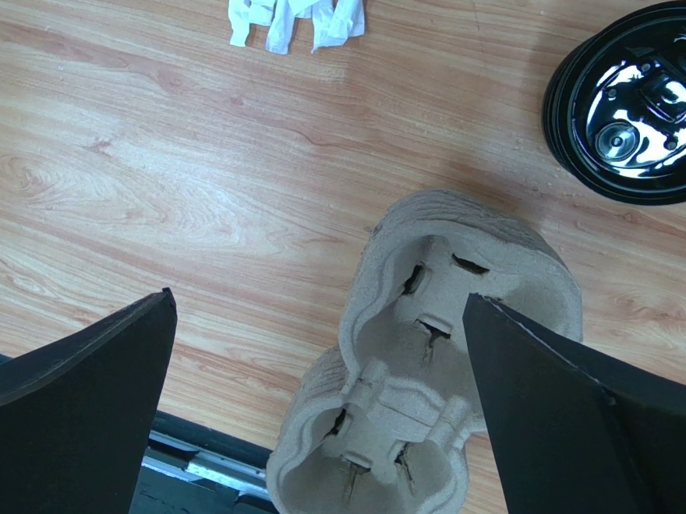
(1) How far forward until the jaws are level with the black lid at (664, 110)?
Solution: Approximately 0.116 m.
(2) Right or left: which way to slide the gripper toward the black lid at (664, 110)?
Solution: I'm going with right.
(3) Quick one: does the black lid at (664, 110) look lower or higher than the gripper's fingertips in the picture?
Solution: The black lid at (664, 110) is higher in the picture.
